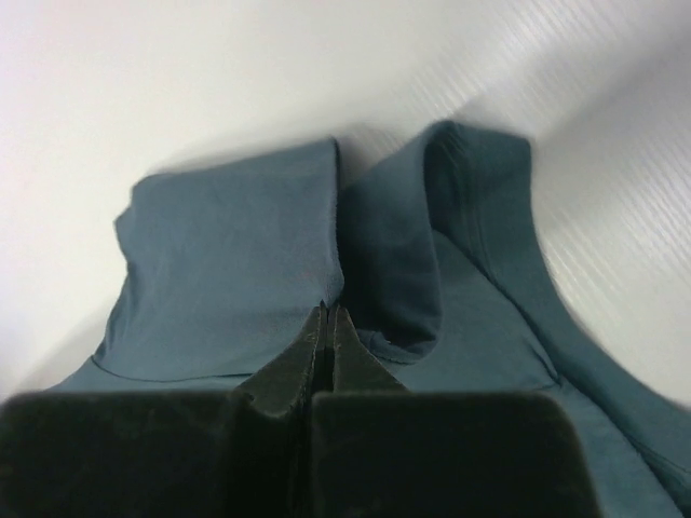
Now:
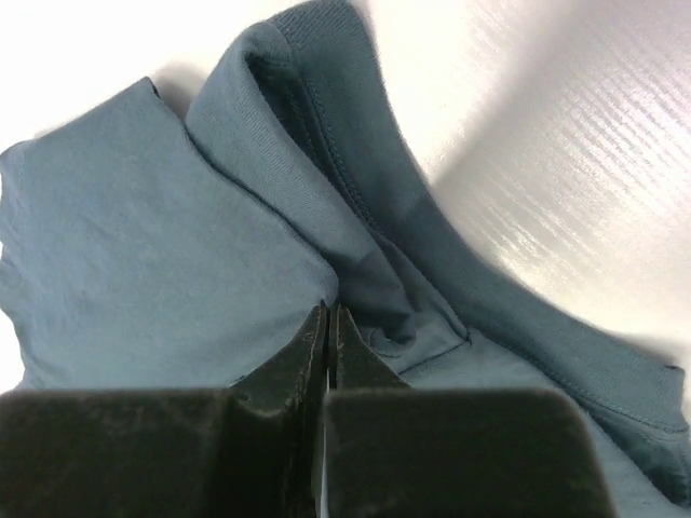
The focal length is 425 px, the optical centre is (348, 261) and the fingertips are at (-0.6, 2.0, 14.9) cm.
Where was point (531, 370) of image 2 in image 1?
[600, 414]
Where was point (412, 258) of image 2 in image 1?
[524, 314]
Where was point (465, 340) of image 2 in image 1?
[556, 383]
